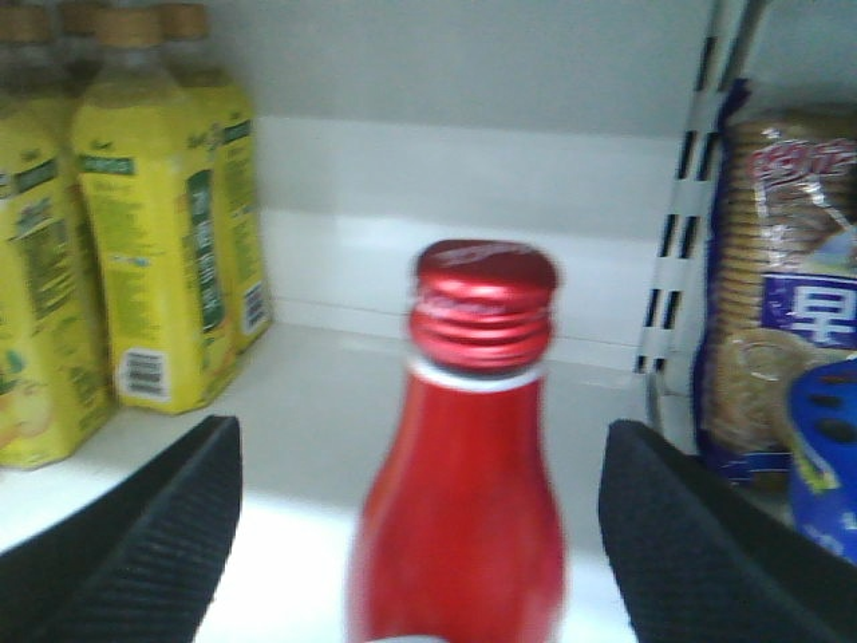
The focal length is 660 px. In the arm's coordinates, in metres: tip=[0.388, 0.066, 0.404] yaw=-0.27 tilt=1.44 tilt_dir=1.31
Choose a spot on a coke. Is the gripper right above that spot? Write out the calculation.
Coke: at (462, 457)
Going straight down, the gripper lands at: (428, 522)
Gap right in the picture ≈ 0.006 m
Gap up in the picture ≈ 0.005 m
Picture right, in the arm's axes = (cos(yaw), sin(yaw)) = (cos(-0.27), sin(-0.27)) = (0.964, -0.267)
Picture up, in the arm's axes = (-sin(yaw), cos(yaw)) = (0.267, 0.964)
Move = gap right × picture right + gap up × picture up = 0.006 × (0.964, -0.267) + 0.005 × (0.267, 0.964) = (0.007, 0.003) m
New position = tip + move = (0.388, 0.066) + (0.007, 0.003) = (0.395, 0.069) m
Length of the move = √(0.007² + 0.003²) = 0.008 m
Lined up (within 0.02 m)? 0.008 < 0.02, so yes
